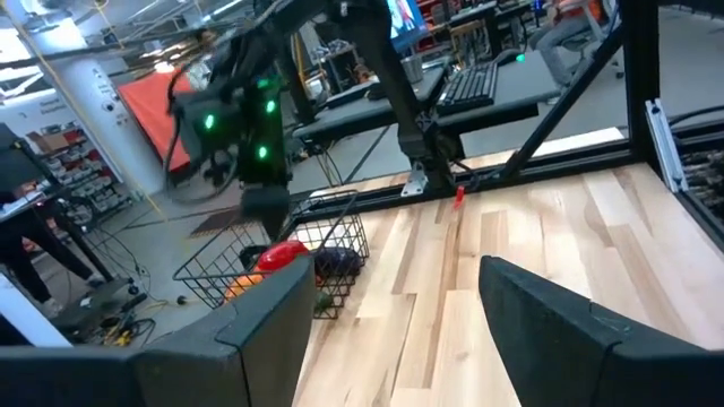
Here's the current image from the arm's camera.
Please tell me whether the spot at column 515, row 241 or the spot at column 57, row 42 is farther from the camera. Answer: The spot at column 57, row 42.
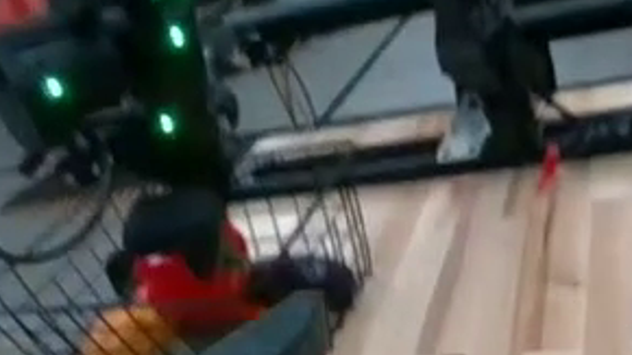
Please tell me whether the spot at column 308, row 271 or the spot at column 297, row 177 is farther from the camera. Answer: The spot at column 297, row 177.
